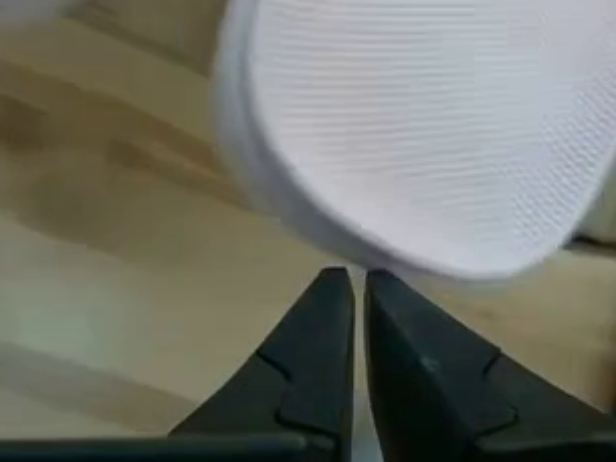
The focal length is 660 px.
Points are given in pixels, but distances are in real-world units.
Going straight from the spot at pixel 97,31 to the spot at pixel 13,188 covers 0.069m.
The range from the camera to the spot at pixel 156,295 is 0.268m.
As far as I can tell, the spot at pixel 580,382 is 0.317m from the camera.
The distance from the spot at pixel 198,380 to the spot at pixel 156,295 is 0.039m.
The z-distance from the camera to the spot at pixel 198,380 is 0.274m.
